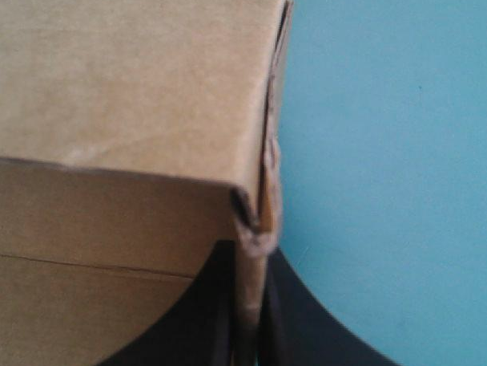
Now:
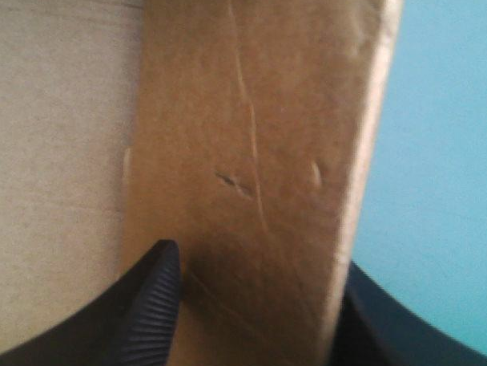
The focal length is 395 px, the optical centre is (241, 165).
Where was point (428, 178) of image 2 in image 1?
[436, 226]
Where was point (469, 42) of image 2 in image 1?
[459, 124]
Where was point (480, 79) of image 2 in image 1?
[470, 150]
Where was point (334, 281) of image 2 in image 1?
moved
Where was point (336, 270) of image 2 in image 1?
moved
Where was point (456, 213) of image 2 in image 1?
[464, 256]
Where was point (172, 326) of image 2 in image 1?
on the gripper
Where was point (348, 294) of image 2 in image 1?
on the gripper
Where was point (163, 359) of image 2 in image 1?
on the gripper
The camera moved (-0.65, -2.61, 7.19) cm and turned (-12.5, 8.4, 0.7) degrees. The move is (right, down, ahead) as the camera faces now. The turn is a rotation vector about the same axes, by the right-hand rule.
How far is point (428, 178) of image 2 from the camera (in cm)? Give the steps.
Match in image 1: (436, 226)
Lens distortion: small
With the camera's turn undone = (436, 226) rotated by (12.5, -8.4, -0.7) degrees = (367, 136)
Parallax in x = 367 - 428 = -61 px
Pixels from centre = 367 - 241 = 126 px
Depth = (focal length · move right - pixels from centre · move ahead) / parallax = (395 · (-0.65) - 126 · 7.19) / (-61) = (-256.75 - 905.94) / (-61) = -1162.69 / (-61) = 19.1 cm
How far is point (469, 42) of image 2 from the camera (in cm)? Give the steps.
Match in image 1: (459, 124)
Lens distortion: small
With the camera's turn undone = (459, 124) rotated by (12.5, -8.4, -0.7) degrees = (396, 37)
Parallax in x = 396 - 469 = -73 px
Pixels from centre = 396 - 241 = 155 px
Depth = (focal length · move right - pixels from centre · move ahead) / parallax = (395 · (-0.65) - 155 · 7.19) / (-73) = (-256.75 - 1114.45) / (-73) = -1371.2 / (-73) = 18.8 cm
